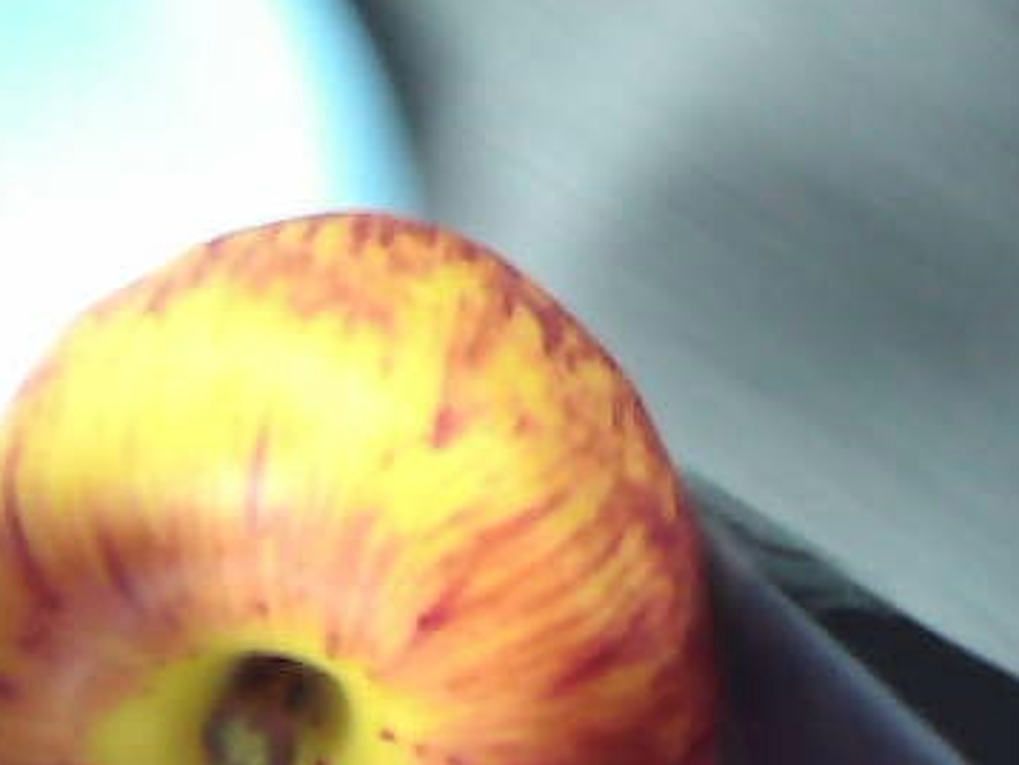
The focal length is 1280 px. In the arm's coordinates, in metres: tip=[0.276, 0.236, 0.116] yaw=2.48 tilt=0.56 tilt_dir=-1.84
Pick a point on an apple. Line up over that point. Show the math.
Apple: pixel (318, 583)
Going straight down, the gripper lands at: (323, 510)
Offset right in the picture ≈ 0.010 m
Offset up in the picture ≈ -0.003 m
Picture right, in the arm's axes = (cos(yaw), sin(yaw)) = (cos(2.48), sin(2.48)) = (-0.789, 0.614)
Picture up, in the arm's axes = (-sin(yaw), cos(yaw)) = (-0.614, -0.789)
Move = offset right · picture right + offset up · picture up = 0.010 · (-0.789, 0.614) + (-0.003) · (-0.614, -0.789) = (-0.006, 0.009) m
Target = tip + move = (0.276, 0.236) + (-0.006, 0.009) = (0.270, 0.245) m
Distance to move = √((-0.006)² + 0.009²) = 0.011 m
Lined up already (within 0.02 m)? 0.011 < 0.02, so yes
